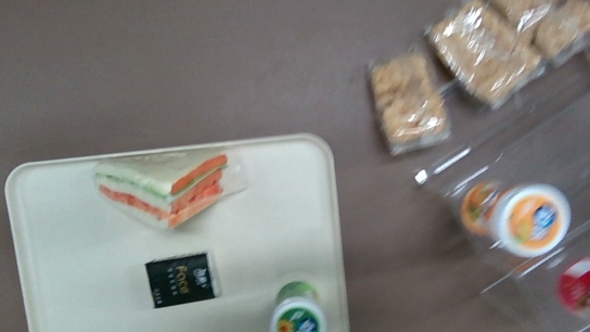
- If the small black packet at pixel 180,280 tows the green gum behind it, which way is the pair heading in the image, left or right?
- left
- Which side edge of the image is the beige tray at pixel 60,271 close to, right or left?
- left
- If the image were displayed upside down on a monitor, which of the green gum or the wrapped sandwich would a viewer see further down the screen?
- the wrapped sandwich
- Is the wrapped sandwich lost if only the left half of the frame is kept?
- no
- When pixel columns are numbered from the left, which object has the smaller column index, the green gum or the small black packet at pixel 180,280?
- the small black packet
